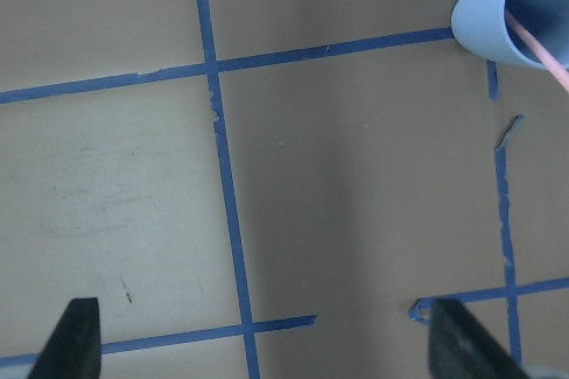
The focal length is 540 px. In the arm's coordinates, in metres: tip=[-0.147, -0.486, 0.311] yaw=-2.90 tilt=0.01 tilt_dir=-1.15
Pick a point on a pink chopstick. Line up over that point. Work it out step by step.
Pink chopstick: pixel (567, 81)
Where the gripper would land: (233, 147)
Offset right in the picture ≈ 0.214 m
Offset up in the picture ≈ 0.059 m
Picture right, in the arm's axes = (cos(yaw), sin(yaw)) = (cos(-2.90), sin(-2.90)) = (-0.971, -0.239)
Picture up, in the arm's axes = (-sin(yaw), cos(yaw)) = (0.239, -0.971)
Move = offset right × picture right + offset up × picture up = 0.214 × (-0.971, -0.239) + 0.059 × (0.239, -0.971) = (-0.194, -0.108) m
New position = tip + move = (-0.147, -0.486) + (-0.194, -0.108) = (-0.341, -0.594) m
Distance to move = √((-0.194)² + (-0.108)²) = 0.222 m
Lined up before moving (within 0.02 m)? 0.222 ≥ 0.02, so no
